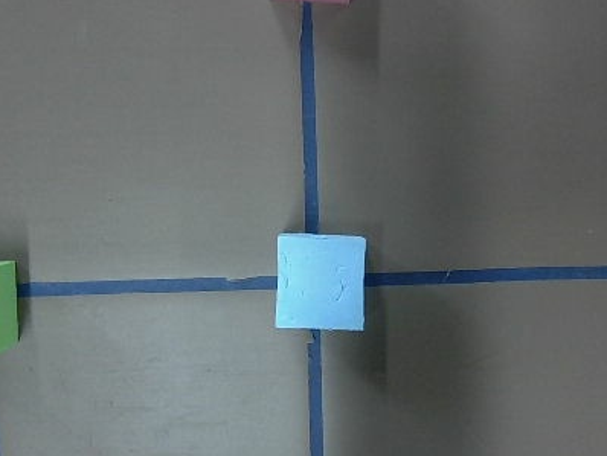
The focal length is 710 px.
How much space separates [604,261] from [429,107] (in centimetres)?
17.6

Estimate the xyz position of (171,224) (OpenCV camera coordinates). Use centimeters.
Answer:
(-9.6, -0.2, 52.3)

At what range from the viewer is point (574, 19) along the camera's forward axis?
514 millimetres

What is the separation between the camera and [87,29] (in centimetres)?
51.7

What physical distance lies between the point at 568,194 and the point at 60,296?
382 mm

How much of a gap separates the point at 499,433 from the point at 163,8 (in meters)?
0.40

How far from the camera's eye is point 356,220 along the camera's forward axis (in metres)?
0.52

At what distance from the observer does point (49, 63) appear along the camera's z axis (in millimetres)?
518

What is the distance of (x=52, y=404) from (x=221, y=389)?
0.12 metres

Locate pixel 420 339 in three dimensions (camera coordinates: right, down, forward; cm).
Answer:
(8.8, 8.4, 52.5)

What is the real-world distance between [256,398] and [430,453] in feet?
0.46

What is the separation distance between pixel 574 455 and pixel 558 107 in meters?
0.27

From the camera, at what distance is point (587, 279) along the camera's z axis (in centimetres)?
52.2

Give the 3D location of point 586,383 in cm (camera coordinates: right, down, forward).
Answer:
(21.6, 11.9, 52.5)

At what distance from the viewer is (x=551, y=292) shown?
0.52 m

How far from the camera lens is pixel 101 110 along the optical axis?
519 mm

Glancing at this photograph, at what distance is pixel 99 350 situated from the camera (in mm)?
526

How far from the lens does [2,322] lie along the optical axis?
499mm
